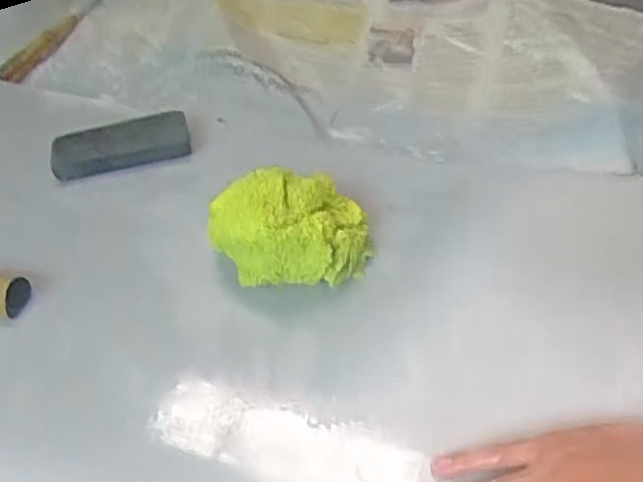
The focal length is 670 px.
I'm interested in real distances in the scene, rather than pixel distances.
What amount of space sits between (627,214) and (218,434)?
0.413m

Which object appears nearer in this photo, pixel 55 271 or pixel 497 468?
pixel 497 468

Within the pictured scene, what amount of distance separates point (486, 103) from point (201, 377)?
0.413 m

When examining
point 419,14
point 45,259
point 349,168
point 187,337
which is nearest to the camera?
point 187,337

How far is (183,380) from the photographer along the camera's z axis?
1.695ft

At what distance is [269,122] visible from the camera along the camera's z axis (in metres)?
0.730

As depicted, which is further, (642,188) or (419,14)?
(419,14)

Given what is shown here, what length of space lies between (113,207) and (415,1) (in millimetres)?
399

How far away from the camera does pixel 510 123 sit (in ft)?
2.297

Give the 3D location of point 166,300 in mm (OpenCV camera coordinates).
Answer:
(-123, 47, 532)

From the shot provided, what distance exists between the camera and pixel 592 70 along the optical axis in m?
0.666

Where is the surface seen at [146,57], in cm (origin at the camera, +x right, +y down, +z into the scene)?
(-22.0, -23.2, 84.6)

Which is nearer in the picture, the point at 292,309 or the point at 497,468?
the point at 497,468

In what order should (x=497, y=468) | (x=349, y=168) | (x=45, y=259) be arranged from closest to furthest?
1. (x=497, y=468)
2. (x=45, y=259)
3. (x=349, y=168)

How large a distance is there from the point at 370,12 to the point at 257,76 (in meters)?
0.145

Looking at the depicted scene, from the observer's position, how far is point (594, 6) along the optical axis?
0.688 m

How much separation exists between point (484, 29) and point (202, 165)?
328 mm

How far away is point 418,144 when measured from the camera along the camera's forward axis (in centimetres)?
69.8

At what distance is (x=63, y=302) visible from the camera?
1.788 feet

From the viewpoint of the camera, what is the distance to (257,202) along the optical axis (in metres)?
0.516

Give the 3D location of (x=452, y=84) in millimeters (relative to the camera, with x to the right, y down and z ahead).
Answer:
(143, -170, 732)

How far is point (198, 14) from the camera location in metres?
0.794

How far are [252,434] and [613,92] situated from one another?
0.475m
